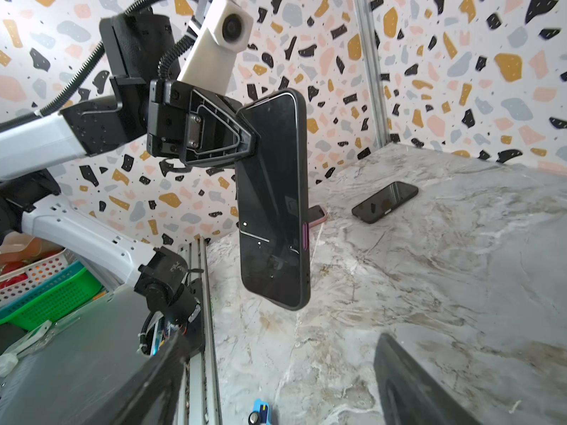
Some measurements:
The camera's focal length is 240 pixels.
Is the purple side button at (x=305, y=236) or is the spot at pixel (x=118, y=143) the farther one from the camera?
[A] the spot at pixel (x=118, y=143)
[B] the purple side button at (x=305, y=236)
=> A
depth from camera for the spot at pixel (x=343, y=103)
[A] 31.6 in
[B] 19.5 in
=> A
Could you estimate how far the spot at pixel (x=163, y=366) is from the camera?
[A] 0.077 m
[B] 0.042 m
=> A
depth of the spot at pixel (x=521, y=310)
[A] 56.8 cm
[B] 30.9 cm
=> B
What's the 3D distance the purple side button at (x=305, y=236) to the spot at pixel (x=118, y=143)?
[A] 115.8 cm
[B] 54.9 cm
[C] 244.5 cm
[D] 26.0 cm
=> D
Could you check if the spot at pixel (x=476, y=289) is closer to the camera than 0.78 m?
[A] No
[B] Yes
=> B
